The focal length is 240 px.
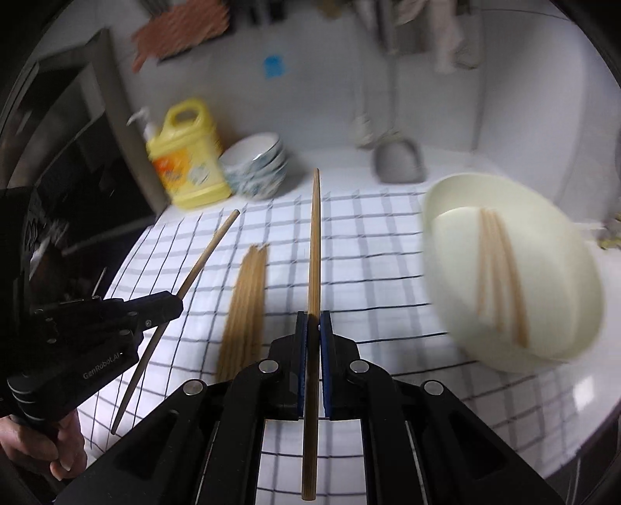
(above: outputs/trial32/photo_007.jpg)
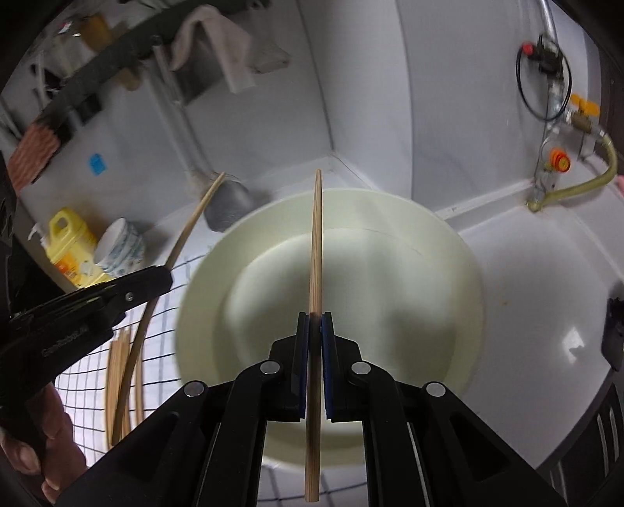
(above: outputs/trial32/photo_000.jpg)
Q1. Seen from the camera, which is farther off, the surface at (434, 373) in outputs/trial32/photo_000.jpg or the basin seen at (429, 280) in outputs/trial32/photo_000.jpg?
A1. The basin seen at (429, 280) in outputs/trial32/photo_000.jpg

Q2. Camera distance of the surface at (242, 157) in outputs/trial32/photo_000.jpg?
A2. About 0.41 metres

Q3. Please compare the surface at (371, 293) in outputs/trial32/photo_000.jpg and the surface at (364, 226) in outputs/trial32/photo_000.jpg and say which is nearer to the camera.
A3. The surface at (371, 293) in outputs/trial32/photo_000.jpg

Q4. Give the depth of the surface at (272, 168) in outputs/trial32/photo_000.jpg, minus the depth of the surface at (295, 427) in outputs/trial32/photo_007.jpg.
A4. 0.26 metres

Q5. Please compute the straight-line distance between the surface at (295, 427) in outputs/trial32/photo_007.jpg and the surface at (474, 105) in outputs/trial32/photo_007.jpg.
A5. About 0.63 metres

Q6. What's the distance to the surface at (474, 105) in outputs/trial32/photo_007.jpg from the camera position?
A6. About 0.34 metres

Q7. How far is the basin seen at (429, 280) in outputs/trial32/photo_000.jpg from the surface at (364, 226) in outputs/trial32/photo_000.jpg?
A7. About 0.11 metres

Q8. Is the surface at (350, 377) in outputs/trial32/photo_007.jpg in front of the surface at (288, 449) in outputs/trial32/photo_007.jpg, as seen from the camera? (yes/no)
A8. Yes

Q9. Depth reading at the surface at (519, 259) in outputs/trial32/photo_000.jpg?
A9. About 0.24 metres

